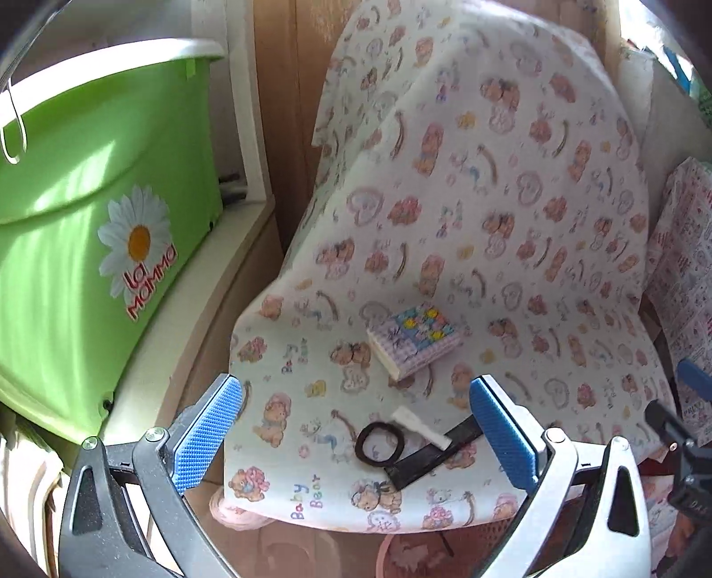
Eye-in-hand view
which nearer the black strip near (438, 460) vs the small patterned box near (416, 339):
The black strip.
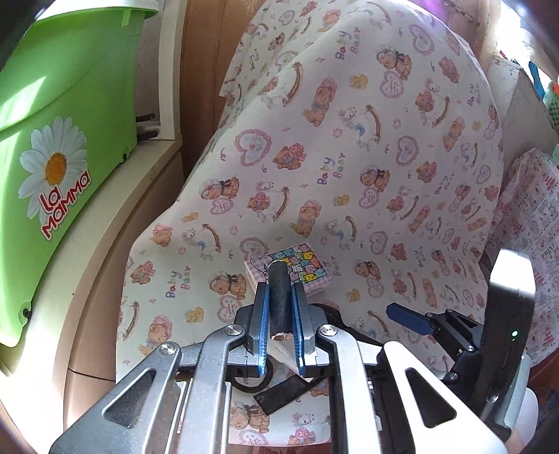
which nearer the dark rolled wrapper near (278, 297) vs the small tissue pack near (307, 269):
The dark rolled wrapper.
